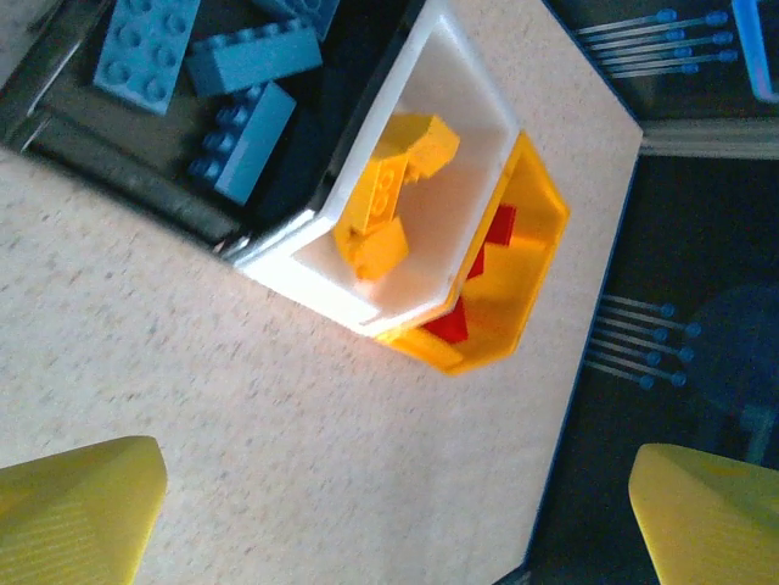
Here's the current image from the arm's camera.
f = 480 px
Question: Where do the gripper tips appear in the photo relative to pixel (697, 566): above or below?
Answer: above

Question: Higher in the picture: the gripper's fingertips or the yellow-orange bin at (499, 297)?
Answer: the yellow-orange bin at (499, 297)

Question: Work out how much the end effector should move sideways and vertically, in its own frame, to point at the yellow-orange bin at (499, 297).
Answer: right 92 mm, down 126 mm

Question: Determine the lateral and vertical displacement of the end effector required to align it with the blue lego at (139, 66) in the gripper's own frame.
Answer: left 117 mm, up 67 mm

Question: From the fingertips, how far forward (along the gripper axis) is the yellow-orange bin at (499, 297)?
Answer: roughly 312 mm

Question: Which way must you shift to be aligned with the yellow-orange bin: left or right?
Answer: right

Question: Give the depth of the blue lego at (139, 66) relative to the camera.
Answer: roughly 212 mm

